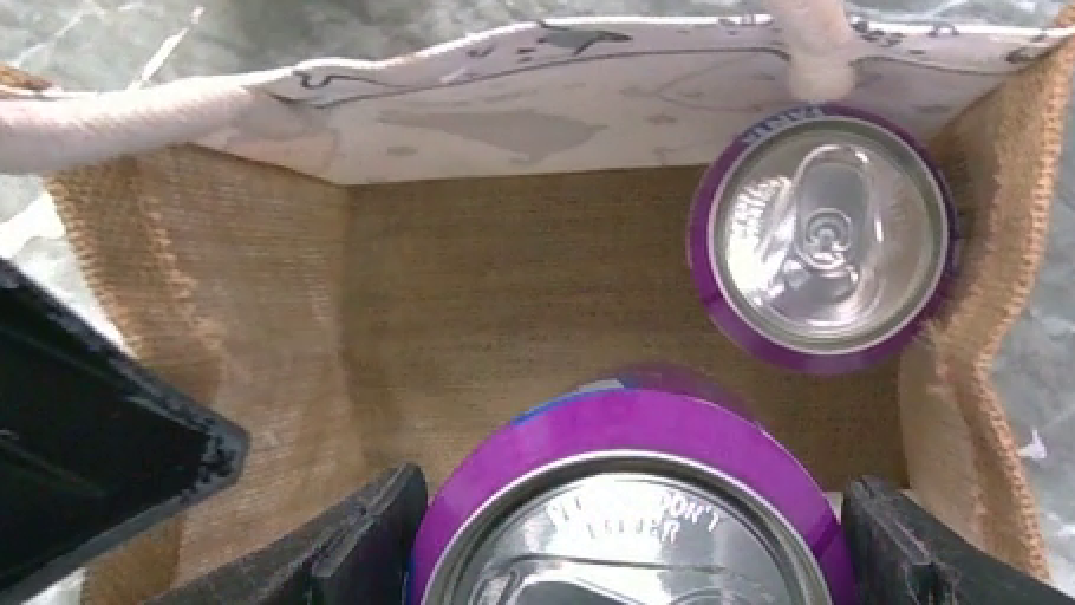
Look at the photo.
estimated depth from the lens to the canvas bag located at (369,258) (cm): 33
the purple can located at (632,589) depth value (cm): 12
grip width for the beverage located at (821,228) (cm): 6
